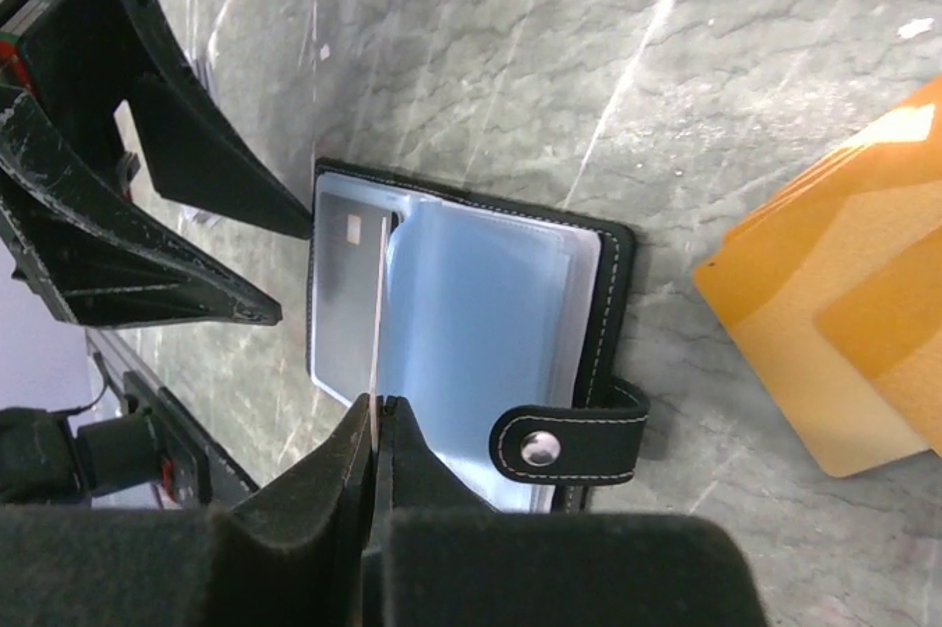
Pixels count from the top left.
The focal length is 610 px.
Q1. In the camera's view, which direction should the gripper travel to reach the orange-tan card marked VIP seen at [902, 326], right or left?
A1. right

Q2. If the orange-tan card marked VIP seen at [902, 326] had to be moved to sit on the centre marker, should it go right or left?
A2. left

